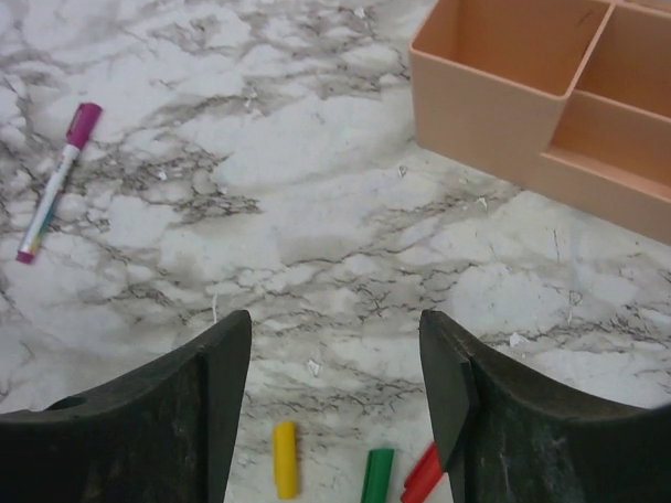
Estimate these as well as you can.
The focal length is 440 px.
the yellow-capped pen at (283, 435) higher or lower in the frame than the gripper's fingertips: Lower
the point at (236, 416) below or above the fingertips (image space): Below
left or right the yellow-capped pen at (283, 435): Left
